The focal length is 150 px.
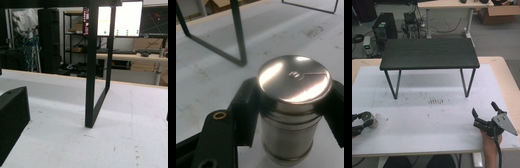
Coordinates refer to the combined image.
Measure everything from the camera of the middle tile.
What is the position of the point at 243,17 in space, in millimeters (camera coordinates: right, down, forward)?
(-46, -190, 442)

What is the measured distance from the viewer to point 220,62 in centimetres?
27.6

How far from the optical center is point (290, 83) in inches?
3.09

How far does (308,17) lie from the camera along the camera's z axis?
1.389 ft

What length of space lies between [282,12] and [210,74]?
0.33m

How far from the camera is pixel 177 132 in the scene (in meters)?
0.18

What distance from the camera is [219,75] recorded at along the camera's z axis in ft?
0.81

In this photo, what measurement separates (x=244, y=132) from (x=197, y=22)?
429 millimetres

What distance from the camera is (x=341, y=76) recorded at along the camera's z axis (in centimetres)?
22.7

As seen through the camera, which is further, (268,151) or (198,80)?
(198,80)

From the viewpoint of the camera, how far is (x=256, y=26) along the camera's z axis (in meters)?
0.39

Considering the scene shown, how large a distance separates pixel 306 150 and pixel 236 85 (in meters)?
0.15

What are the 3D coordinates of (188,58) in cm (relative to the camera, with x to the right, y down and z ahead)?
(-12.9, -4.7, 29.2)

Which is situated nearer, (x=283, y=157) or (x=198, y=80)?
(x=283, y=157)

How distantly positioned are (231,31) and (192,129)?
0.872ft

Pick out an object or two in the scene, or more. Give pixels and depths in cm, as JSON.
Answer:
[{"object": "shiny metal can", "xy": [291, 105], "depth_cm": 7.0}]

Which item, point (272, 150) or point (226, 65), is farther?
point (226, 65)

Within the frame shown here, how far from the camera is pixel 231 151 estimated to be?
52 millimetres
